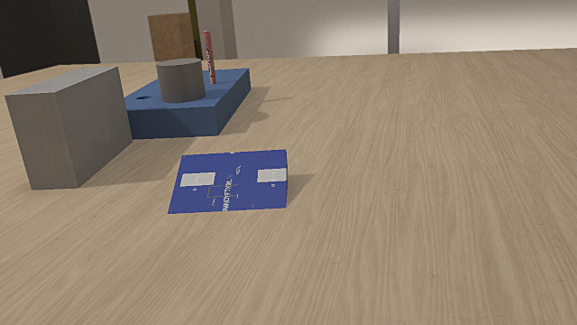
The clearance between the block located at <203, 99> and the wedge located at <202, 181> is 114 mm.
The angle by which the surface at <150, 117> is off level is 90 degrees.
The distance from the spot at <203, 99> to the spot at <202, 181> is 174 mm.
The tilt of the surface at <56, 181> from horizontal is 90 degrees.
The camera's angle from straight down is 69 degrees.
